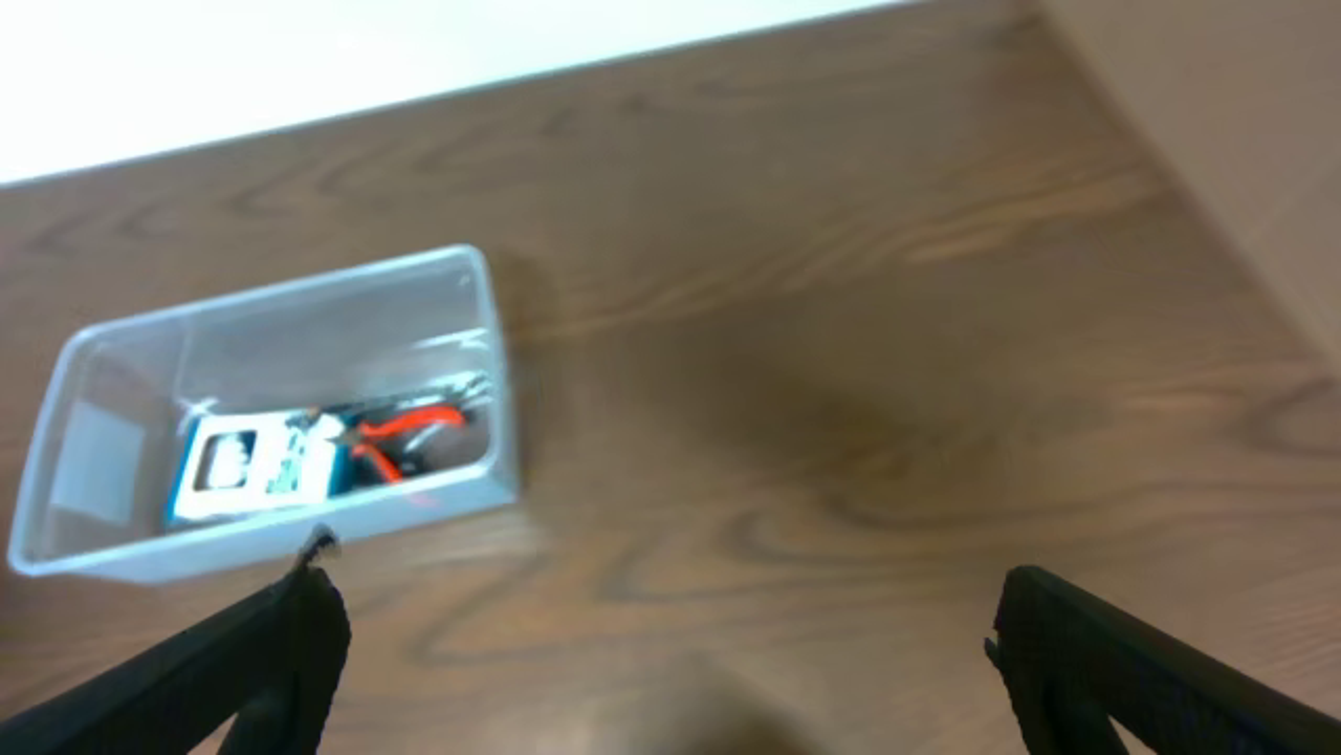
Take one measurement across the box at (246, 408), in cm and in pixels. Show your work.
Actual size ~ 19.4 cm
Edge pixels: (222, 298), (279, 556)
Apparent size = sqrt((279 - 222)**2 + (556 - 298)**2) = 264 px
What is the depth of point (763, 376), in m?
0.55
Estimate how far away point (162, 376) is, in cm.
54.6
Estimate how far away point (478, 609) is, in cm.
47.8
